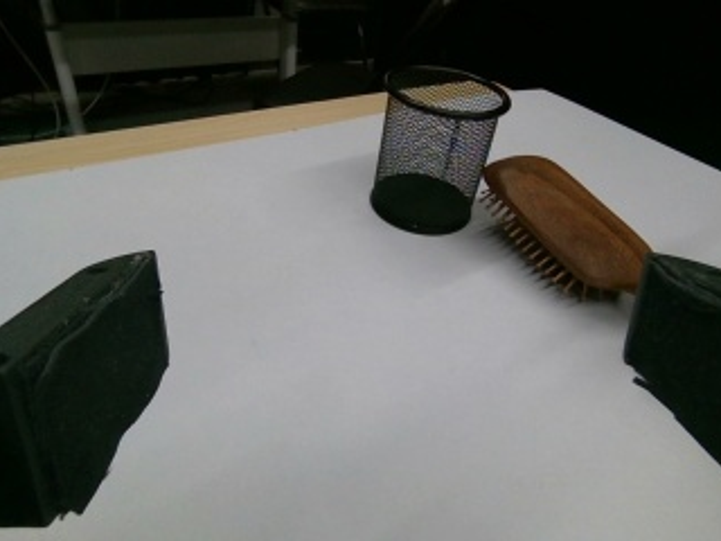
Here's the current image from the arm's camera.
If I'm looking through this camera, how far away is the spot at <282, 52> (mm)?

Approximately 1622 mm.

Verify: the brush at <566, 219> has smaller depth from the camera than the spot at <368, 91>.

Yes.

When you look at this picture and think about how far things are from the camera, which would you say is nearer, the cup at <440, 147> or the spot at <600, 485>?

The spot at <600, 485>.

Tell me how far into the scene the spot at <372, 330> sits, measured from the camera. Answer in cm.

Approximately 29.3 cm.

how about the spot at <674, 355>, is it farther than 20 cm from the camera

No.

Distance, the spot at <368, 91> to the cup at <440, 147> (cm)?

Approximately 86.6 cm.

